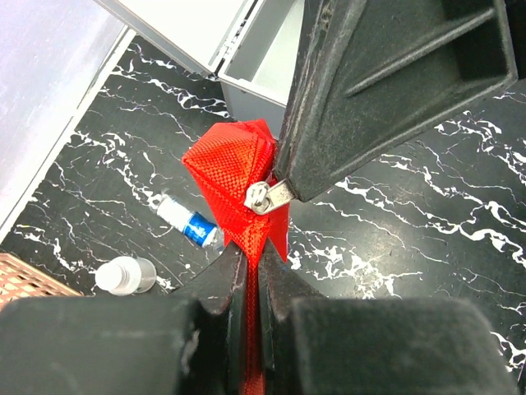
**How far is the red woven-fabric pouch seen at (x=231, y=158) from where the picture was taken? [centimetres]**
10.4 centimetres

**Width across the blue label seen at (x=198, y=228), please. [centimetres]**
3.1 centimetres

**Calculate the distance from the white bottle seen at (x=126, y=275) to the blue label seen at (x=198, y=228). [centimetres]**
10.6 centimetres

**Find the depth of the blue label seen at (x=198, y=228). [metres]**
0.425 metres

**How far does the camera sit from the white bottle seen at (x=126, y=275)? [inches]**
14.2 inches

